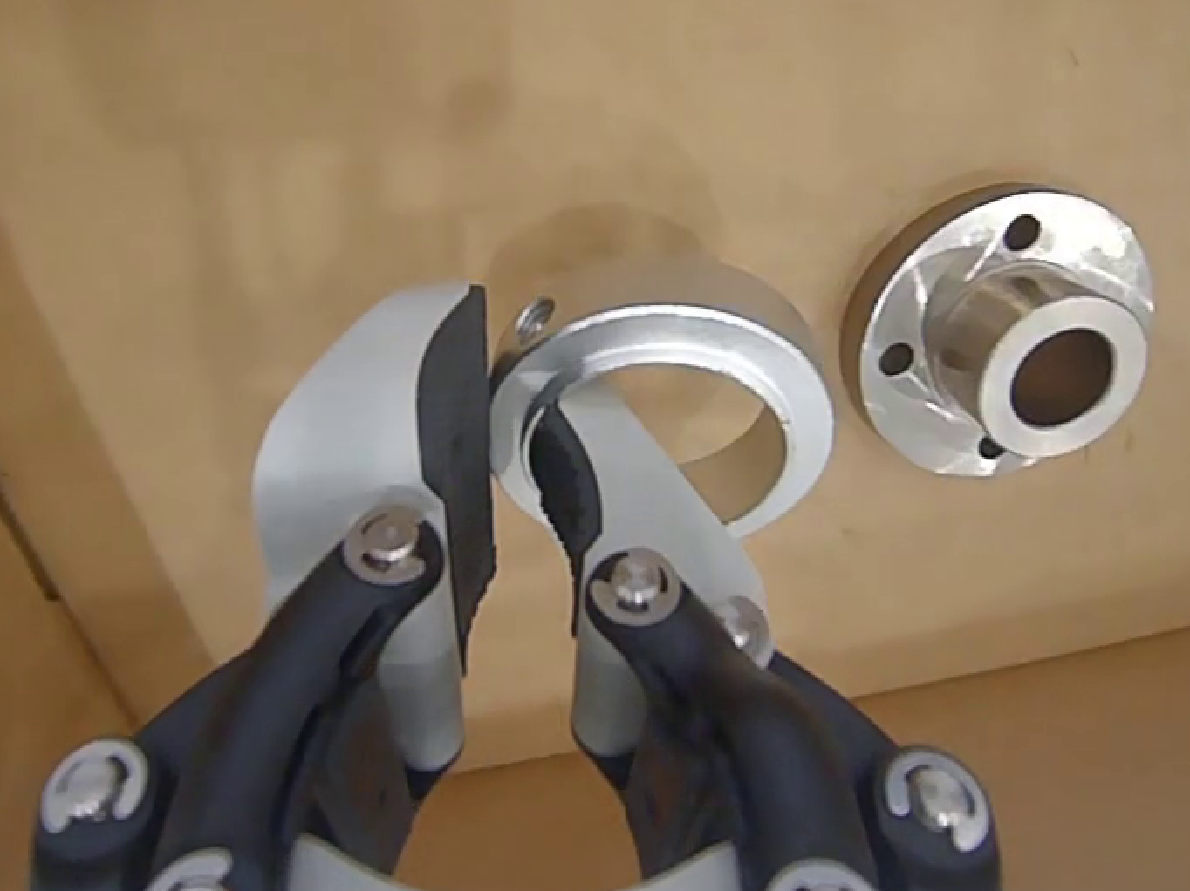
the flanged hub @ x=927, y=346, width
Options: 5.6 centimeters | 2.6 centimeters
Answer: 5.6 centimeters
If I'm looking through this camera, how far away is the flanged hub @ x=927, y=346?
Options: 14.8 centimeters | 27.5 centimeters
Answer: 14.8 centimeters
